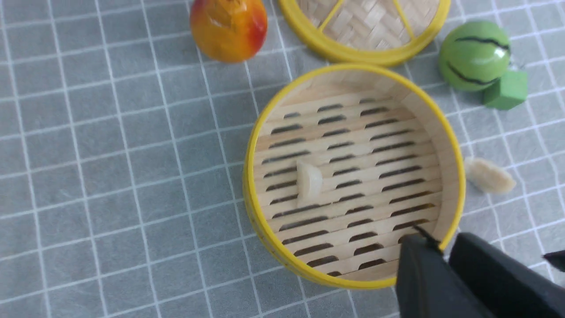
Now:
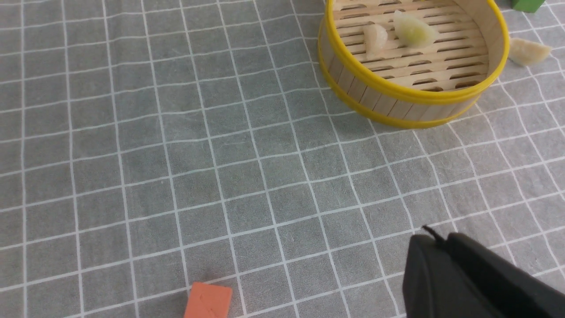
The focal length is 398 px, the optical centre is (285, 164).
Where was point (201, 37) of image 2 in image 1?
[97, 169]
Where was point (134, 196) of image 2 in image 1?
out of view
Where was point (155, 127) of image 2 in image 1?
[39, 310]
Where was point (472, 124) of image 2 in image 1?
hidden
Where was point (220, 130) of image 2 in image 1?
[120, 305]
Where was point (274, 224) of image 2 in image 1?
out of view
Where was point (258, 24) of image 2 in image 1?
[171, 146]
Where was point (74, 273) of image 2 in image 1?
out of view
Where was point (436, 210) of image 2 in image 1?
out of view
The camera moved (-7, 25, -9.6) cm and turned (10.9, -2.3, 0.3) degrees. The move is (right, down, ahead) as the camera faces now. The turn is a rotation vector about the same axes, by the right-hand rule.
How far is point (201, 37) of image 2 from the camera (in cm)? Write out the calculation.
In image 1: (97, 169)
Lens distortion: small
Corrected for the turn = (97, 169) rotated by (-10.9, 2.3, -0.3) degrees = (113, 246)
Shift in y = 246 − 37 = 209 px
Pixels from centre = 246 − 164 = 82 px
Depth = (focal length × move down − pixels from centre × move ahead) ÷ shift = (398 × 25 − 82 × (-9.6)) ÷ 209 = (9950 − (-787.2)) ÷ 209 = 10737.2 ÷ 209 = 51.4 cm
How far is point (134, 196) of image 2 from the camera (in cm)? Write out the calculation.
In image 1: out of view, so can't triangulate
Estimated depth ≈ 41.6 cm
